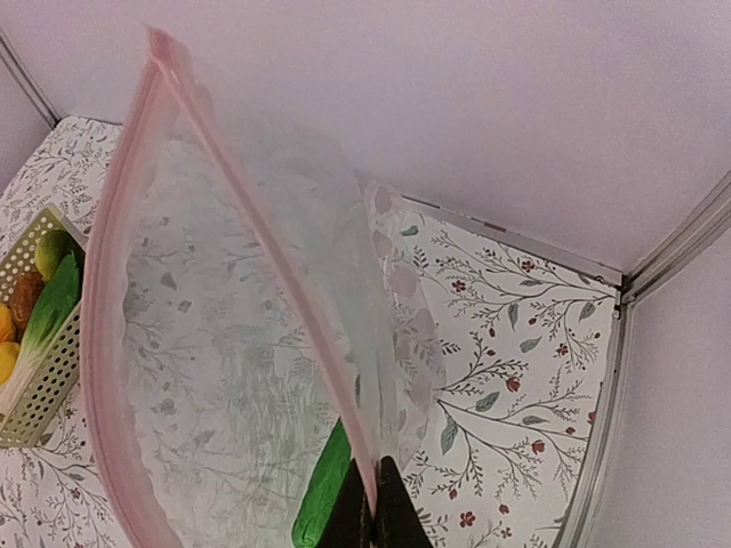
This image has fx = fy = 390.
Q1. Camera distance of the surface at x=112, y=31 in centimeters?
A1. 40

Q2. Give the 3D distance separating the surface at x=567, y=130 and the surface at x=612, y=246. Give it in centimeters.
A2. 19

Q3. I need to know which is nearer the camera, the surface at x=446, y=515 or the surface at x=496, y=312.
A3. surface at x=446, y=515

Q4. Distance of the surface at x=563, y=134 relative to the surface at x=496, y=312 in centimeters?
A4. 21

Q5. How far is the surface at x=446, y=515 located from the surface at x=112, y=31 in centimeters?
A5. 74

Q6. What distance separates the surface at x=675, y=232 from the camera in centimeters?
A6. 35

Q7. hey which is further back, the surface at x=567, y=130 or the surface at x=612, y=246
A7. surface at x=612, y=246

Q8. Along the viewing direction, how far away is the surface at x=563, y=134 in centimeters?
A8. 33

